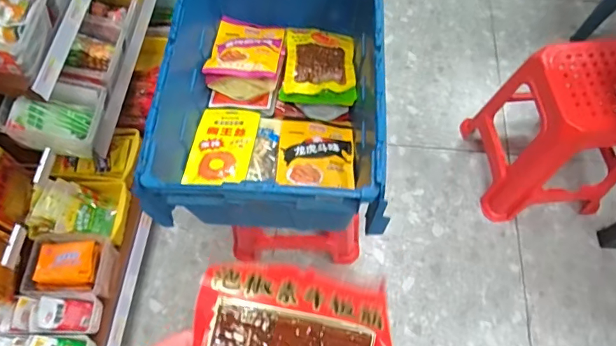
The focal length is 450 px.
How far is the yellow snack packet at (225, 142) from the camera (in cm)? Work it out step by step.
Edge pixels: (230, 108), (209, 185)
Real size ≈ 16.9 cm
Apparent size = √((230 − 209)² + (185 − 108)²) = 80 px
Depth = focal length × real size ÷ apparent size = 450 × 16.9 ÷ 80 = 95.1 cm
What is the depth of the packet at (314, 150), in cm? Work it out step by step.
Edge pixels: (277, 155), (354, 155)
Real size ≈ 16.5 cm
Apparent size = 354 − 277 = 77 px
Depth = focal length × real size ÷ apparent size = 450 × 16.5 ÷ 77 = 96.4 cm
